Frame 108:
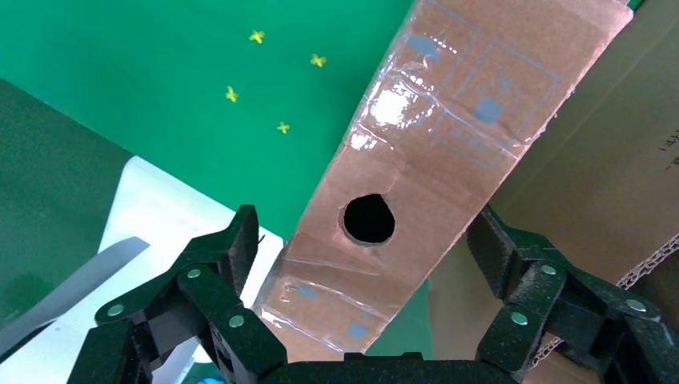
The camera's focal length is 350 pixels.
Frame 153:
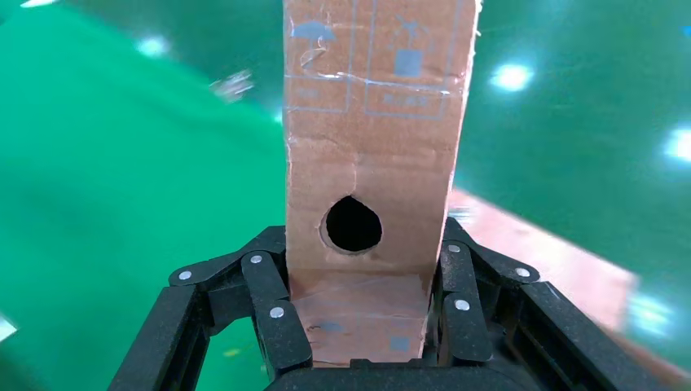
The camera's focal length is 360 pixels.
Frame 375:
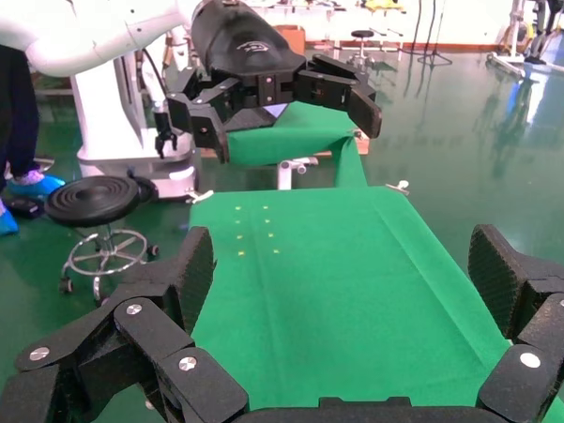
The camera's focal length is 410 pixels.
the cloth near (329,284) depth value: 80.7 cm
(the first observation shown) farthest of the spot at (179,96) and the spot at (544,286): The spot at (179,96)
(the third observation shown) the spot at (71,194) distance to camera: 155.6 cm
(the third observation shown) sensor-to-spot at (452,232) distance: 192.2 cm
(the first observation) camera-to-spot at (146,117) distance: 38.8 cm
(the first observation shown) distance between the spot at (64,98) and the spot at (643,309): 52.2 cm
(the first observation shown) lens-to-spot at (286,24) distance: 32.1 cm
